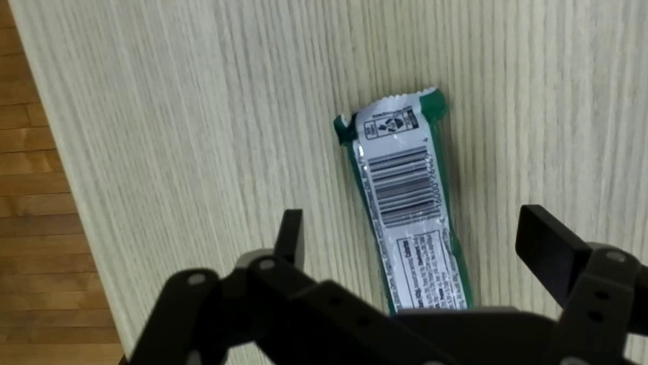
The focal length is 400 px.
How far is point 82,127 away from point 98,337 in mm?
1225

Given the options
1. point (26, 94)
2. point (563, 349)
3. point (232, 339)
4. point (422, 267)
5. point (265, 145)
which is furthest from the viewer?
point (26, 94)

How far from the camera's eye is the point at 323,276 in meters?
0.21

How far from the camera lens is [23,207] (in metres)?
1.09

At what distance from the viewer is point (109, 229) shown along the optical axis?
0.732 feet

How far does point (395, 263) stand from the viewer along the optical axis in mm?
176

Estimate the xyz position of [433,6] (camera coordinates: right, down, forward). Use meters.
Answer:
(0.047, -0.075, 0.168)

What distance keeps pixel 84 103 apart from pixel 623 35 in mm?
249

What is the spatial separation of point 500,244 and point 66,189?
3.757ft

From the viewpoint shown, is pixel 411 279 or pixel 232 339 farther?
pixel 411 279

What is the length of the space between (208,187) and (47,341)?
136.4cm

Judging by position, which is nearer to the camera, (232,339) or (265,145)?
(232,339)

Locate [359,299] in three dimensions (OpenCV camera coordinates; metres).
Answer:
(0.008, 0.027, 0.090)

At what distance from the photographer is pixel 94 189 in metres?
0.22

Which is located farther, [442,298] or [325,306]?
[442,298]

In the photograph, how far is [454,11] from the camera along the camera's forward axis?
0.549 ft

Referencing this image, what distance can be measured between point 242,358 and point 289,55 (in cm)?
17.5

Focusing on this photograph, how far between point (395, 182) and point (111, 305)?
7.29 inches

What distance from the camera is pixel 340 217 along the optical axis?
0.20 meters

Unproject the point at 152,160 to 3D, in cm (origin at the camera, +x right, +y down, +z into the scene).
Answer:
(-8.8, -1.1, 20.7)

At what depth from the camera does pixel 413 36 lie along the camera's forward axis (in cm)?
17.3

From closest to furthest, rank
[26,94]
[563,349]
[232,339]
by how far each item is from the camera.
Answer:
[563,349] < [232,339] < [26,94]

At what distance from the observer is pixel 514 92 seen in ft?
0.57
